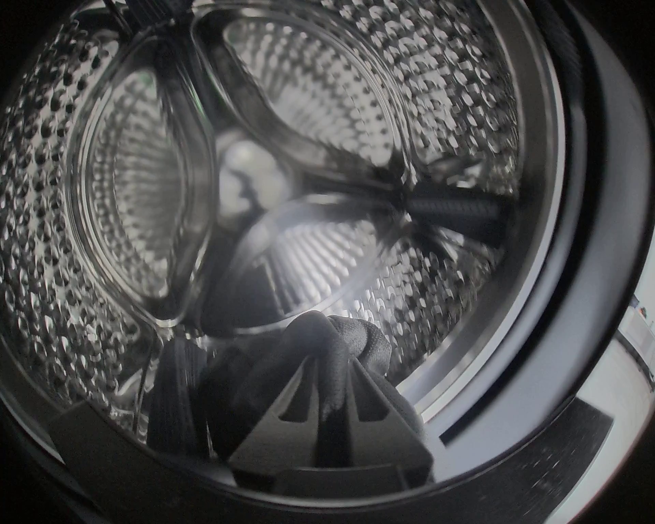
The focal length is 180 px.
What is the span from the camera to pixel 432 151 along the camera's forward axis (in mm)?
214

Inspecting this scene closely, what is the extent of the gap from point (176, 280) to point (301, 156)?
21.9cm

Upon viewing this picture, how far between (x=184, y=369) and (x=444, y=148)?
434mm

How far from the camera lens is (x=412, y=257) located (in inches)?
10.85

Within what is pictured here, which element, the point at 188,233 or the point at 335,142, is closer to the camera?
the point at 188,233

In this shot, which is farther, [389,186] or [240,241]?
[389,186]

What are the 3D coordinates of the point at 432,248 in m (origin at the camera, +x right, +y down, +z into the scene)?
(0.162, -0.020, 0.250)

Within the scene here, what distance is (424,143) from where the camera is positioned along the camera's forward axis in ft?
0.715

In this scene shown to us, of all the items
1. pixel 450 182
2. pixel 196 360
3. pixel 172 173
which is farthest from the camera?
pixel 450 182

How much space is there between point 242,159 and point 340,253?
0.662 ft

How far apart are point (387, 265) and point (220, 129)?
1.010 feet

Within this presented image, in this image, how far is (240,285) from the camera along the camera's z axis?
218mm

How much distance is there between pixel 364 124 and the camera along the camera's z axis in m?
0.221

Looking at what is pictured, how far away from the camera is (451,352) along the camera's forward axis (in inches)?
4.52

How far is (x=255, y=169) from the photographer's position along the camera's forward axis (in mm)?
165

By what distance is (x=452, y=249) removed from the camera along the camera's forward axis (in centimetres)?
22.2

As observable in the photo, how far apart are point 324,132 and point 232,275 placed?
21.3 centimetres

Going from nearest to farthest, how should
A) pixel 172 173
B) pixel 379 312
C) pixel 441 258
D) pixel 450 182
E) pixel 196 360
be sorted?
pixel 172 173 → pixel 196 360 → pixel 450 182 → pixel 441 258 → pixel 379 312

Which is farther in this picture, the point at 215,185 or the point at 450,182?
the point at 450,182

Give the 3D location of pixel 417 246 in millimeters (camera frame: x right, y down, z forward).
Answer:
(149, -25, 274)

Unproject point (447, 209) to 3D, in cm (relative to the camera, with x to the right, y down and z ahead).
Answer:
(14.4, -6.2, 18.4)

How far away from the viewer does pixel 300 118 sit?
0.550 feet

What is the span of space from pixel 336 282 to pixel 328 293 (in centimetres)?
2.5
